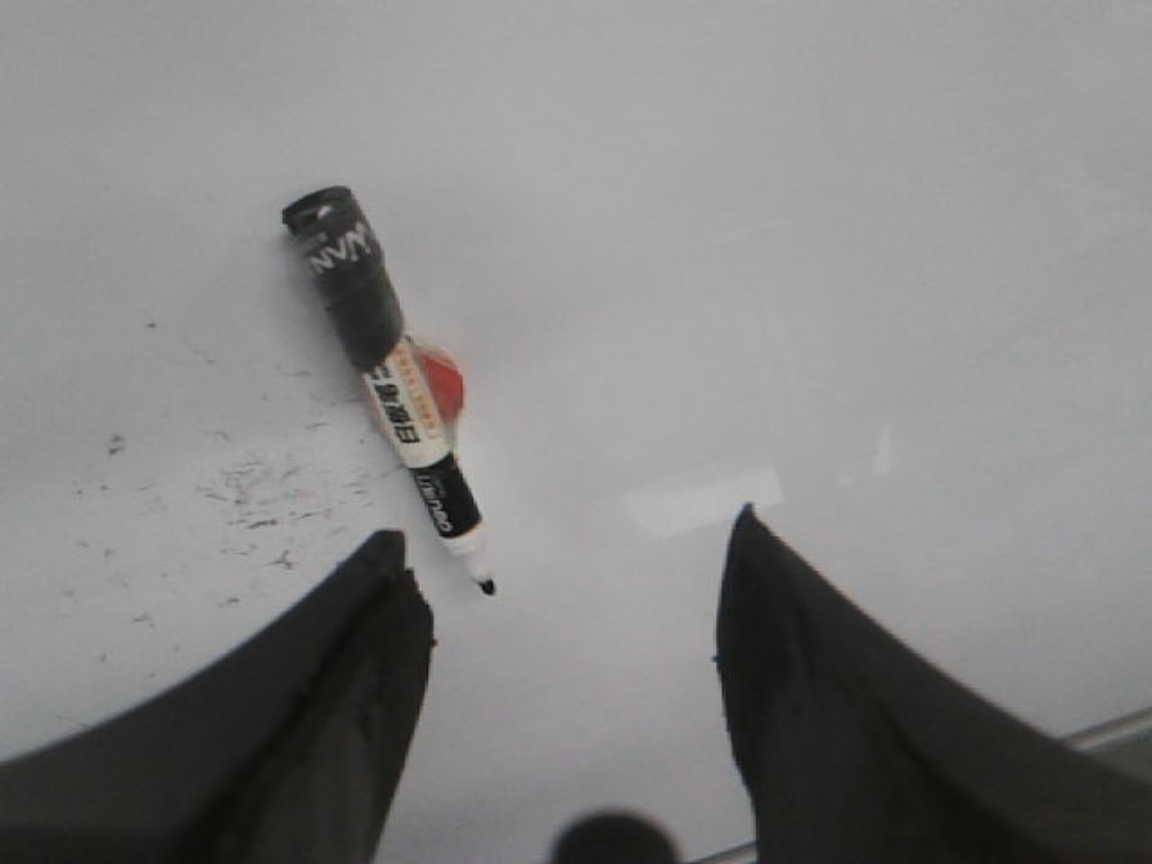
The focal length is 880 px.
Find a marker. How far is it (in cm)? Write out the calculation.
Location: (387, 382)
Opposite edges: (371, 408), (427, 382)
Span in the image = √((427 − 371)² + (408 − 382)²) = 62 px
True span ≈ 1.8 cm
Depth = focal length × true span ÷ span in the image = 880 × 1.8 ÷ 62 = 25.5 cm
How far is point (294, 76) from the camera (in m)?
0.234
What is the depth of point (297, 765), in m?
0.075
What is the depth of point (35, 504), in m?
0.276
